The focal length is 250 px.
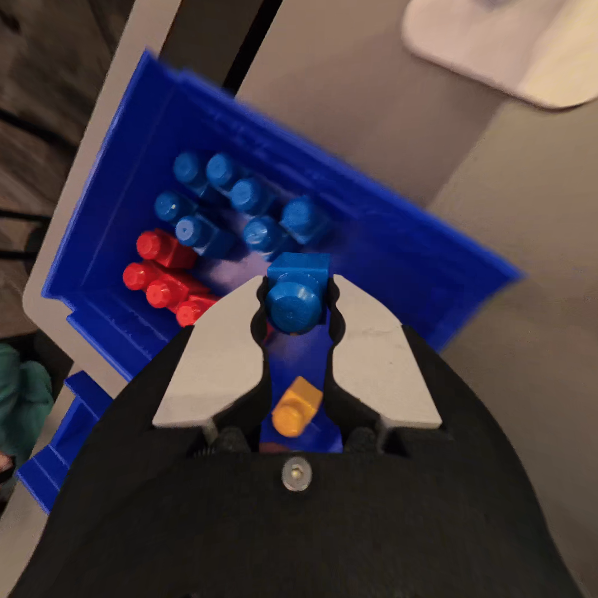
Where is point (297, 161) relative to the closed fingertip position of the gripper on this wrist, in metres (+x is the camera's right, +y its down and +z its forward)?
(-0.001, -0.084, 0.029)

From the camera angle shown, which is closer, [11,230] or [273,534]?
[273,534]

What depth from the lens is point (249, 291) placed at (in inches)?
4.37

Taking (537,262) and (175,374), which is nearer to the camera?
(175,374)

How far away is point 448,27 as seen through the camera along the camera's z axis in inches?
8.26

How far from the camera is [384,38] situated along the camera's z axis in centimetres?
22.7

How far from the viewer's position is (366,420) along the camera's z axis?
0.212 feet

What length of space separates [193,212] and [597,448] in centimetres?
40.3

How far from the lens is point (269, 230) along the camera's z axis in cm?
20.6

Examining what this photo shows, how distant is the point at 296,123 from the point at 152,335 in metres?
0.256

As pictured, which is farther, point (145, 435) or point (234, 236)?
point (234, 236)

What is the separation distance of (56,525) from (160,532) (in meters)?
0.021

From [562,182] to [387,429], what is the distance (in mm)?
264

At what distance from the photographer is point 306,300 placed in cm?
10.9

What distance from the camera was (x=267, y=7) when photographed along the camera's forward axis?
257 mm

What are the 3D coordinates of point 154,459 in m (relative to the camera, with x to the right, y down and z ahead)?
(-0.031, 0.035, 0.054)

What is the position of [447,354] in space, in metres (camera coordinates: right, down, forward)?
(0.136, 0.051, 0.230)

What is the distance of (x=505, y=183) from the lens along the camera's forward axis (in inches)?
8.26

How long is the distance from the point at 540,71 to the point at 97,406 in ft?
2.051

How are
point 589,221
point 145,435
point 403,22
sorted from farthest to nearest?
point 403,22 → point 589,221 → point 145,435

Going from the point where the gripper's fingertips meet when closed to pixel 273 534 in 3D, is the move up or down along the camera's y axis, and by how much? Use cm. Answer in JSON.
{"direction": "down", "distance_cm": 4.9}

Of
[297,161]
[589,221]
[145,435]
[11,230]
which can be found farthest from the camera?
[11,230]

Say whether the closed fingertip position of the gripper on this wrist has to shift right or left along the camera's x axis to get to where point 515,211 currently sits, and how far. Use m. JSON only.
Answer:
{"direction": "right", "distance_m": 0.181}

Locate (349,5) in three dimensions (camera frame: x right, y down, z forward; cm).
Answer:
(4.7, -27.2, 23.2)

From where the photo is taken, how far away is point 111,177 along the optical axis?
20.4 cm

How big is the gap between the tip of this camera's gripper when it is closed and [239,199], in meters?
0.110

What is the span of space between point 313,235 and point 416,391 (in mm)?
168
